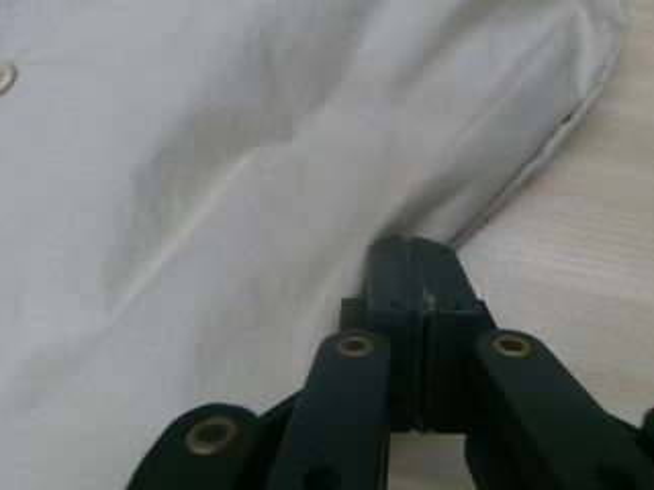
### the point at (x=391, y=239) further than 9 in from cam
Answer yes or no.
No.

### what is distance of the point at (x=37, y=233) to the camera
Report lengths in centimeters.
I'd estimate 12.9 cm.

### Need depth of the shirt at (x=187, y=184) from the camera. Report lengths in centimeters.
Roughly 10.7 cm.

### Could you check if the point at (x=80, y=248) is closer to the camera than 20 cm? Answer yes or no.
Yes.

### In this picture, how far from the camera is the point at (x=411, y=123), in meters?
Maybe 0.104 m.

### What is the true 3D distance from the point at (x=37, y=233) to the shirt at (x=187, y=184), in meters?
Close to 0.053 m.

